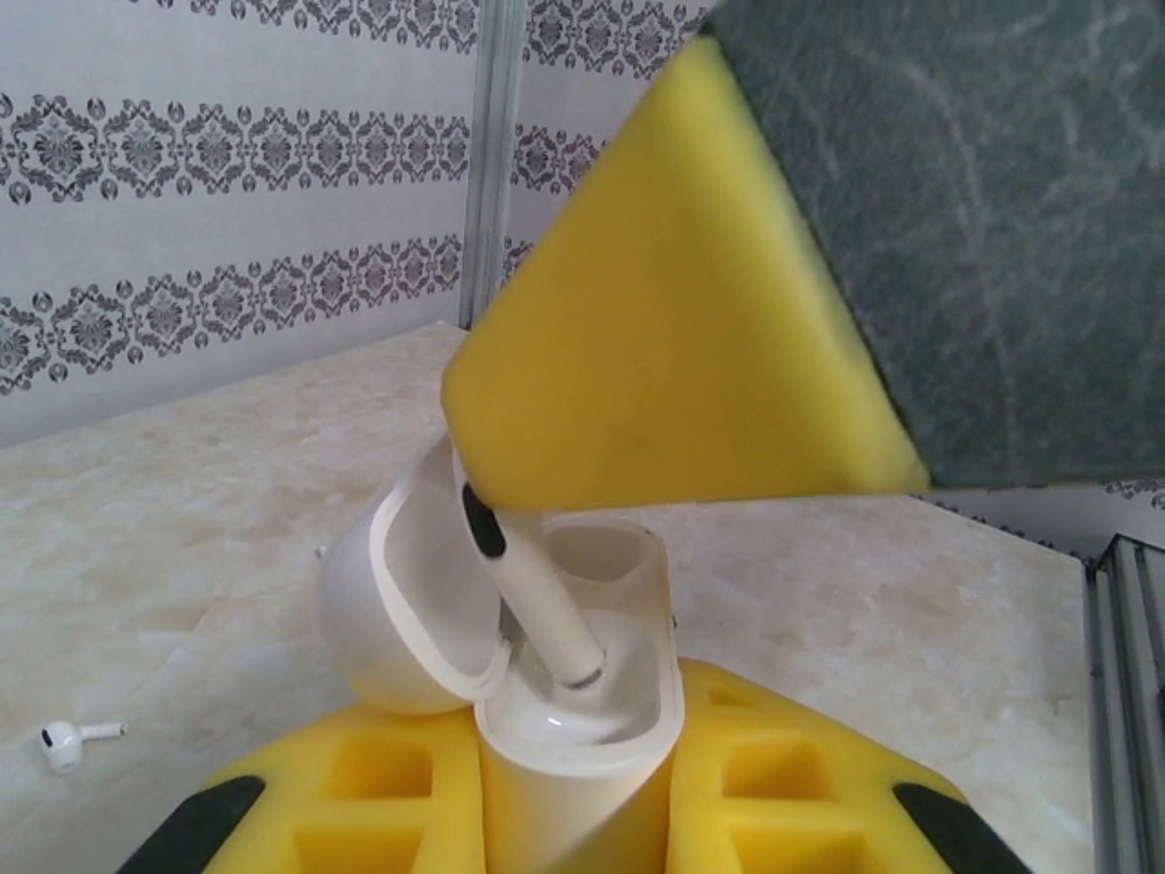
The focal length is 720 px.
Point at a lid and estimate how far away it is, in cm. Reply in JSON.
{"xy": [410, 601], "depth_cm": 6.9}
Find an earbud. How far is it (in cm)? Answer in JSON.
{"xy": [62, 738], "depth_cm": 31.1}
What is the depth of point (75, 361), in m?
0.555
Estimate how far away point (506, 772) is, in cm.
6.6
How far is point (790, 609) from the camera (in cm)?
48.2
